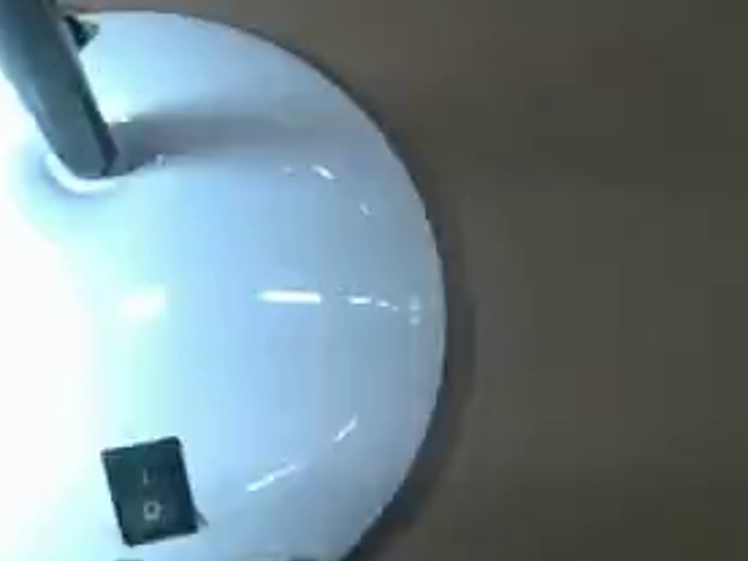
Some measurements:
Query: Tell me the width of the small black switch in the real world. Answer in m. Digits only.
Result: 0.016
